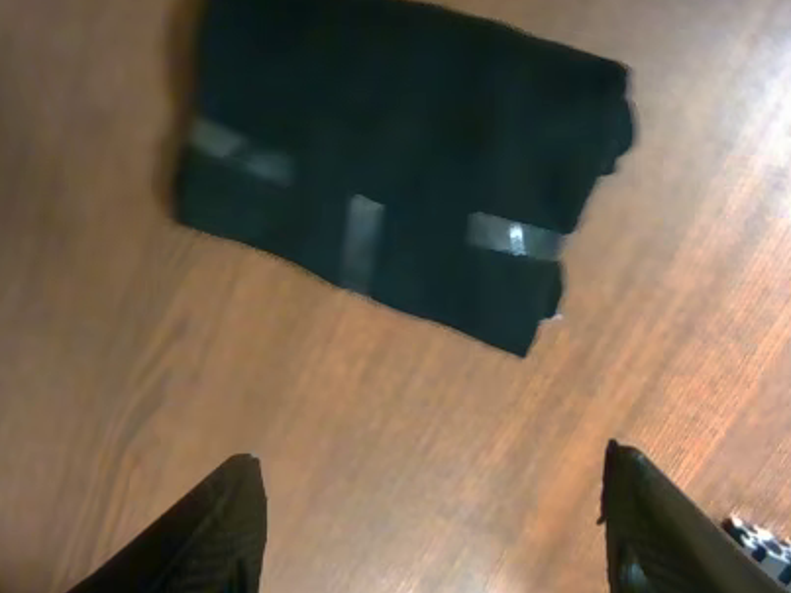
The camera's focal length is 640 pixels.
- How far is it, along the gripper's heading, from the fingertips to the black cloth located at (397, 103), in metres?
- I'd say 0.193 m.
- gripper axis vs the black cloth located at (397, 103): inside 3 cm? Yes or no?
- Yes.
